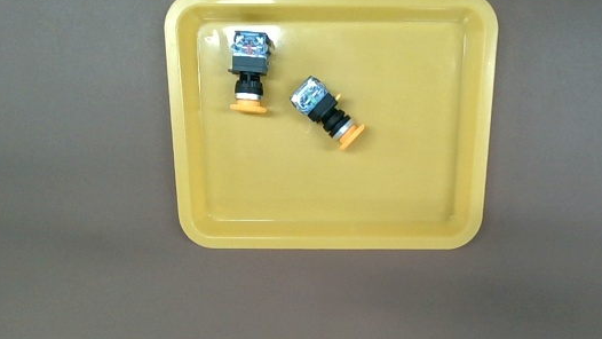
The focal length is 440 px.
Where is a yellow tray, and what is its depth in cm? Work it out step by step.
Location: (326, 189)
Endpoints: (171, 120), (490, 120)
Span in pixels = 490 - 171 = 319 px
True span ≈ 33.5 cm
Depth = focal length × true span / span in pixels = 440 × 33.5 / 319 = 46.2 cm
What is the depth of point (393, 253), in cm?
52.2
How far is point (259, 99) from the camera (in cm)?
46.0
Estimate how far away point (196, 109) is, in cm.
48.1
